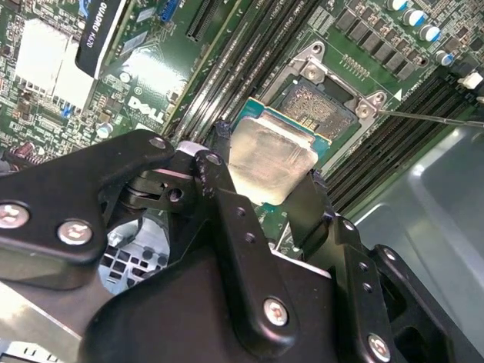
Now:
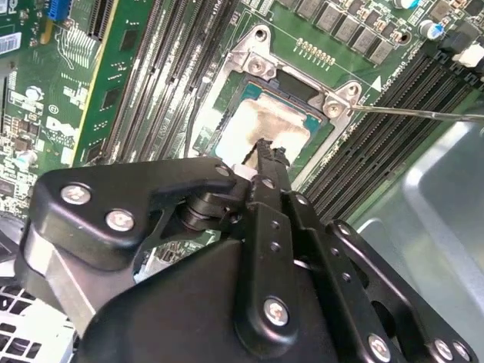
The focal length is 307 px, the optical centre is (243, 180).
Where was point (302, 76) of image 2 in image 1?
[344, 83]
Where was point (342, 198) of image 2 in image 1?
[359, 185]
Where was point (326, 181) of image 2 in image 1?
[348, 169]
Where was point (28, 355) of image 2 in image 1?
hidden
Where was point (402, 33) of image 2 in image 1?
[422, 58]
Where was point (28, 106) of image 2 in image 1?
[117, 86]
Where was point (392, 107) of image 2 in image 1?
[409, 113]
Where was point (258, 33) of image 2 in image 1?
[315, 47]
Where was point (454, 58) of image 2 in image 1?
[459, 81]
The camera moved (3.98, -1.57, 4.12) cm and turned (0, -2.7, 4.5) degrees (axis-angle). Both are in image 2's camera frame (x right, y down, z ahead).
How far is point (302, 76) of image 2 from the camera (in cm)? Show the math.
In image 1: (344, 83)
Lens distortion: small
Corrected for the turn = (344, 83) rotated by (0, 2.7, -4.5) degrees = (352, 73)
Disparity in x = 352 − 302 = 50 px
Pixels from centre = 352 − 243 = 109 px
Depth = (focal length × move right − pixels from centre × move ahead) ÷ disparity = (307 × 3.98 − 109 × 4.12) ÷ 50 = (1221.86 − 449.08) ÷ 50 = 772.78 ÷ 50 = 15.5 cm
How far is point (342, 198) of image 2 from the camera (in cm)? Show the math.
In image 1: (359, 185)
Lens distortion: small
Corrected for the turn = (359, 185) rotated by (0, 2.7, -4.5) degrees = (376, 175)
Disparity in x = 376 − 342 = 34 px
Pixels from centre = 376 − 243 = 133 px
Depth = (focal length × move right − pixels from centre × move ahead) ÷ disparity = (307 × 3.98 − 133 × 4.12) ÷ 34 = (1221.86 − 547.96) ÷ 34 = 673.9 ÷ 34 = 19.8 cm
